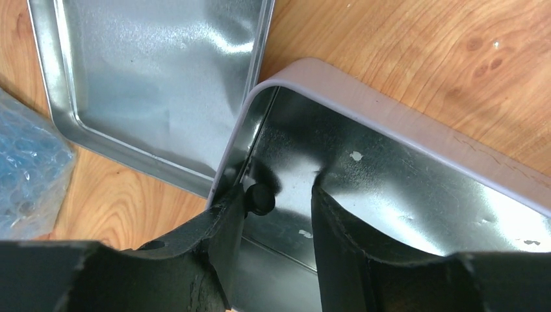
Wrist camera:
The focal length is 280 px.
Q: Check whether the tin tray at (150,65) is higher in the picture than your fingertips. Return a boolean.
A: True
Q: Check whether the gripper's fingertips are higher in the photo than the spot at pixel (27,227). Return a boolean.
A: True
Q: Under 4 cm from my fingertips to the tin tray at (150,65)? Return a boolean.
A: False
